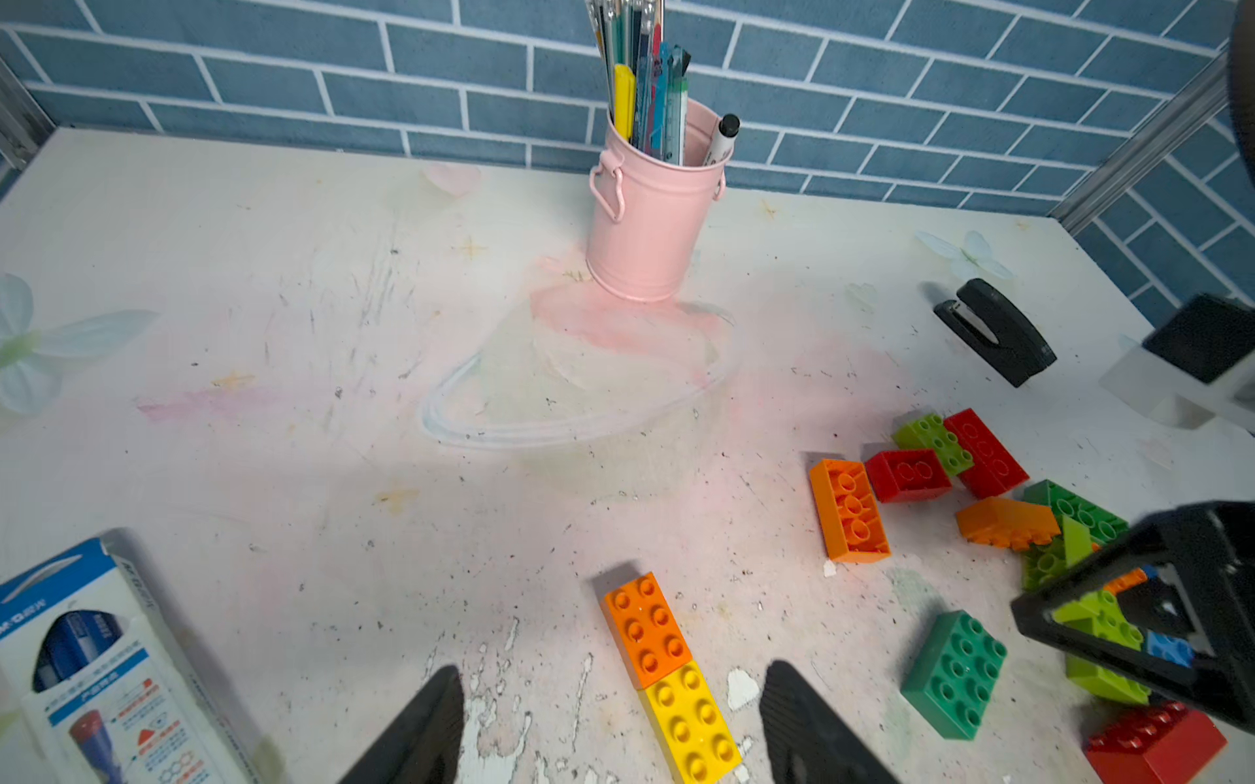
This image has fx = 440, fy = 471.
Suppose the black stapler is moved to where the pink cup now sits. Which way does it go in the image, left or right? left
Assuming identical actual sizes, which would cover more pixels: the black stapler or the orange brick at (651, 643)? the orange brick
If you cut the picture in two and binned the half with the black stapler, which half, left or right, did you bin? right
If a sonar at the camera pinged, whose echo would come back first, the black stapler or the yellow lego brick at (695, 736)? the yellow lego brick
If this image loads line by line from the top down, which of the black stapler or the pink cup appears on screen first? the pink cup
